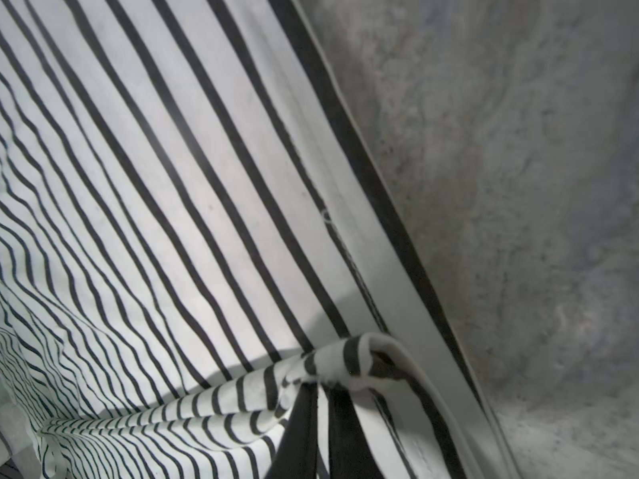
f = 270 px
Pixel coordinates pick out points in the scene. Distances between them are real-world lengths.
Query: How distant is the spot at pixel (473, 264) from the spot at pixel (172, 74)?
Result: Roughly 11.0 centimeters in a straight line.
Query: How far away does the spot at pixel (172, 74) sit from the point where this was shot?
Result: That's 9.1 centimeters.
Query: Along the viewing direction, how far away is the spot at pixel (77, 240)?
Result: Its depth is about 15.6 centimeters.
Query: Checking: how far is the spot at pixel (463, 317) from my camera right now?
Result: Its depth is about 7.7 centimeters.
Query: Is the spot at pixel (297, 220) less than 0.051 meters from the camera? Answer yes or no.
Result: no
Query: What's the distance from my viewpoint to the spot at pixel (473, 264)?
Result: Estimated at 7.2 centimeters.
